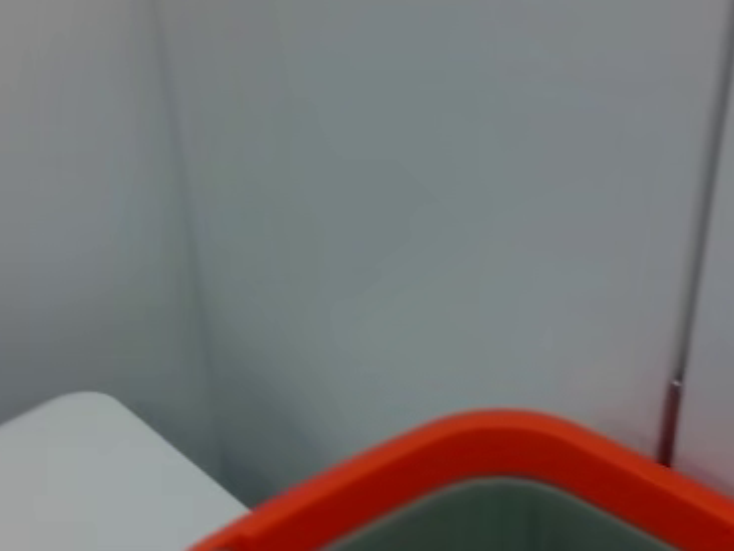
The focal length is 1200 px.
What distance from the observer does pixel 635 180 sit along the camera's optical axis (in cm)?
42.7

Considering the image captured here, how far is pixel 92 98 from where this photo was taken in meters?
0.730

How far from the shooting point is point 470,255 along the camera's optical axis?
0.537 m

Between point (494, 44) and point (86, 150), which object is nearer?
point (494, 44)

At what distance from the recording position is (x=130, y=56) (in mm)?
731

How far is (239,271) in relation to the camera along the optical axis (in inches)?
29.71

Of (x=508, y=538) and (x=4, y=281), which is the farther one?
(x=4, y=281)

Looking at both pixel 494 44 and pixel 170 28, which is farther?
pixel 170 28

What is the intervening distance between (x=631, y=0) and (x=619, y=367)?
143 millimetres

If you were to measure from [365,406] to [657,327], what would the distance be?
10.17 inches

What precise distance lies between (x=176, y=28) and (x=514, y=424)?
0.377 m

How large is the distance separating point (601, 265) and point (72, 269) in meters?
0.422

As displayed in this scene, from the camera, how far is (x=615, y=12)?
40.9cm

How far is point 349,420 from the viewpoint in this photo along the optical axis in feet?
2.273

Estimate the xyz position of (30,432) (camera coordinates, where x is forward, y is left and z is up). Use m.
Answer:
(0.718, 0.201, -0.094)

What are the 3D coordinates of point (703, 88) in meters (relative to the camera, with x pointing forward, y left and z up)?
(0.386, -0.106, 0.059)

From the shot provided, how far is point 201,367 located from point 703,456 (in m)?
0.482

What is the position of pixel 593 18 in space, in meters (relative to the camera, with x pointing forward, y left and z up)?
(0.419, -0.077, 0.087)

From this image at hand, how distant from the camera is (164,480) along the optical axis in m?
0.677

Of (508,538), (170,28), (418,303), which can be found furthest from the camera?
(170,28)

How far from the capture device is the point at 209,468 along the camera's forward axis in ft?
2.956

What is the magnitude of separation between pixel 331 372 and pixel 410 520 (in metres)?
0.283

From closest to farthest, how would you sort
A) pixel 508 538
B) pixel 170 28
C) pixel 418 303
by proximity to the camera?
pixel 508 538 → pixel 418 303 → pixel 170 28
